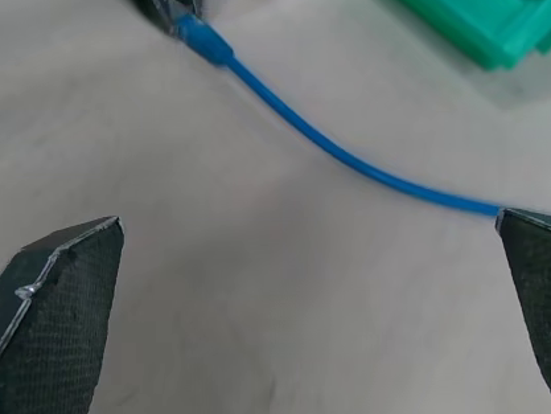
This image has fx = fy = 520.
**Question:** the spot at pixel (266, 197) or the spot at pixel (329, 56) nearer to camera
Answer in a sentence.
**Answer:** Of the spot at pixel (266, 197) and the spot at pixel (329, 56), the camera is closer to the spot at pixel (266, 197).

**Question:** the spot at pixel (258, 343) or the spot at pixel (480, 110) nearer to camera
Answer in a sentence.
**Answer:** Of the spot at pixel (258, 343) and the spot at pixel (480, 110), the camera is closer to the spot at pixel (258, 343).

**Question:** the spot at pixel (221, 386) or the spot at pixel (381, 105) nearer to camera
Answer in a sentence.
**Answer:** Of the spot at pixel (221, 386) and the spot at pixel (381, 105), the camera is closer to the spot at pixel (221, 386).

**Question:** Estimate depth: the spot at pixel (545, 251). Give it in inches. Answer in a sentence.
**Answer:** In camera coordinates, the spot at pixel (545, 251) has a depth of 3.4 inches.

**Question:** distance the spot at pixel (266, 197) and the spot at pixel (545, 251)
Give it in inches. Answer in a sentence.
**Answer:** The spot at pixel (266, 197) and the spot at pixel (545, 251) sit about 4.0 inches from each other.

